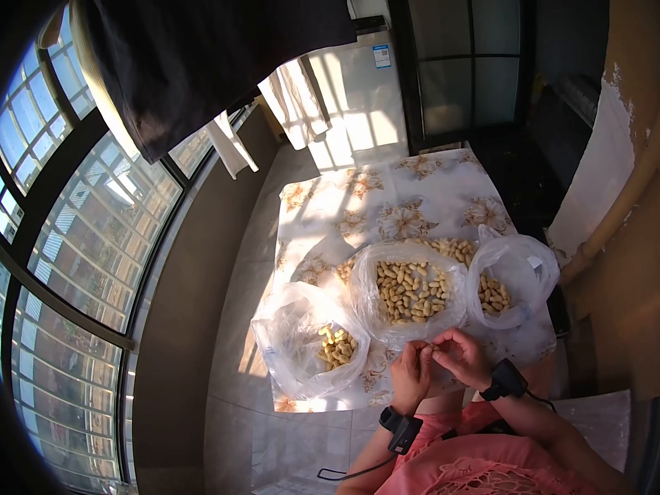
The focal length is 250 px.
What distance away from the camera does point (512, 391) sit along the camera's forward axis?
0.872ft

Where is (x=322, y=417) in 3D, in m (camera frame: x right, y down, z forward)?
(-0.053, 0.688, 0.856)

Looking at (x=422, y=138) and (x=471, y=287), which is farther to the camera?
(x=422, y=138)

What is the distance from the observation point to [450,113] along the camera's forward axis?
43.81 inches

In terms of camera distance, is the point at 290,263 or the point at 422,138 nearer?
the point at 290,263

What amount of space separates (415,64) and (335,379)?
4.075 feet

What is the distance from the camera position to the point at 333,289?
55.3 centimetres

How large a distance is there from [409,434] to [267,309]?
1.158 ft

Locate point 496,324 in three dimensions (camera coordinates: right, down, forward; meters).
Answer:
(0.282, 0.137, 0.352)

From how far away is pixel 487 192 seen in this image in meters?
0.56

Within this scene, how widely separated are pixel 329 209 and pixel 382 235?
17.7 cm

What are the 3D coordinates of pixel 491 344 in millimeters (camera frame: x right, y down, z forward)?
(293, 185, 373)

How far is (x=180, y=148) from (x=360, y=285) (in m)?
1.59

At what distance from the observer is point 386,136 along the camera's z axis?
117.9 centimetres

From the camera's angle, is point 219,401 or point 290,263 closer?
point 290,263

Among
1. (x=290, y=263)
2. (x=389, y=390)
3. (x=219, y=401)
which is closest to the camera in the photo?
(x=389, y=390)

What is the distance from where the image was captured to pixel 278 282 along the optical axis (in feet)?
1.97

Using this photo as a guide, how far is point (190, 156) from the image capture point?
5.436ft

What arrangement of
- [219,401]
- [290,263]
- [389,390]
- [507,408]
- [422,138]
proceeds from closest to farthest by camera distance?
[507,408]
[389,390]
[290,263]
[219,401]
[422,138]

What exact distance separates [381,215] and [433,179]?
0.605ft

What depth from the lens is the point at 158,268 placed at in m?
1.01

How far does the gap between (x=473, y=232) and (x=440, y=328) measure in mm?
249

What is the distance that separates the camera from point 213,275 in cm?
124.2
